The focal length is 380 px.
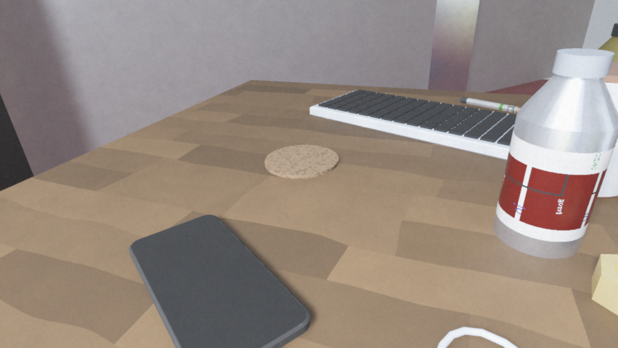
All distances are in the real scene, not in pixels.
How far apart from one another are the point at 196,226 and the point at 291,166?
0.139 m

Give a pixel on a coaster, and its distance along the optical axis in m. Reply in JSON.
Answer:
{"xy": [301, 161], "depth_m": 0.430}

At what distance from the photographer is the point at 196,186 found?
0.394 meters

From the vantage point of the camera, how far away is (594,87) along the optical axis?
232mm

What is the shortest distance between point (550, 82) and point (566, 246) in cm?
11.6

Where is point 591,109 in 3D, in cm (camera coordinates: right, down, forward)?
(17.3, -3.9, 23.1)

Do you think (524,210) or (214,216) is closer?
(524,210)

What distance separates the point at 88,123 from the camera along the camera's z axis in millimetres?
2196

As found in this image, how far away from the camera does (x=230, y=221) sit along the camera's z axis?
13.06 inches

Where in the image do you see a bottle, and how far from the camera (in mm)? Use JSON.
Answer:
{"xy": [559, 157], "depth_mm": 241}

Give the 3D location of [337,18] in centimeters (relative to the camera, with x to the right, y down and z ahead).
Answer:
(20.6, -111.7, 270.6)

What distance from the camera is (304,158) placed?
43.8cm

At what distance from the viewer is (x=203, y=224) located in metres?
0.316

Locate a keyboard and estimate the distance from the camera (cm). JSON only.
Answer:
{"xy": [424, 121], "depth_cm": 50.1}

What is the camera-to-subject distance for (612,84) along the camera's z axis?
0.298 meters

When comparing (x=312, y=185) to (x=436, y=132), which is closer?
(x=312, y=185)

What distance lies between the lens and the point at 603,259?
0.239 metres

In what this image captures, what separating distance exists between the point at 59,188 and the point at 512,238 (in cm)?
43.8

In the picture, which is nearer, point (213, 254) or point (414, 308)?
point (414, 308)

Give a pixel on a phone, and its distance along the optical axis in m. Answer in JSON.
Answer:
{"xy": [216, 288], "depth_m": 0.247}

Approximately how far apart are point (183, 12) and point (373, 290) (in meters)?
2.350
